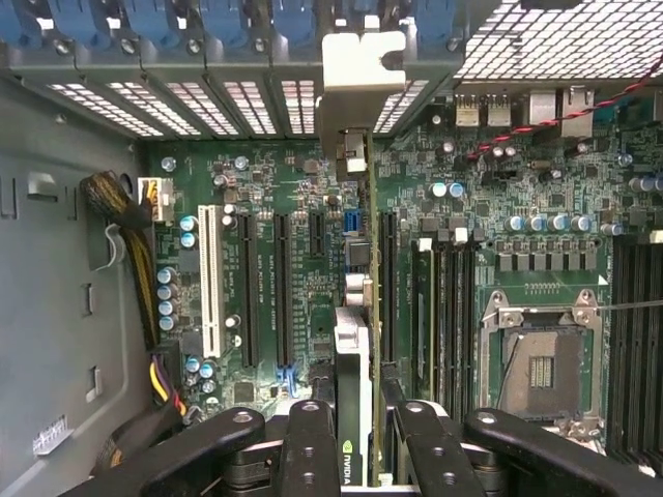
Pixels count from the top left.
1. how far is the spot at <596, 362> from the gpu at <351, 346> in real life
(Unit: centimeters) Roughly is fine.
20cm.
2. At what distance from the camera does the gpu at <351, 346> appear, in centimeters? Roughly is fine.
14cm.
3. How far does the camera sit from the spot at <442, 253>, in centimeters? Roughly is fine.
24cm.
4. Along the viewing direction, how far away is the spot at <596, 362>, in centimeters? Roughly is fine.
25cm.
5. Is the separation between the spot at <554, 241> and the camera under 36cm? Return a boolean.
True
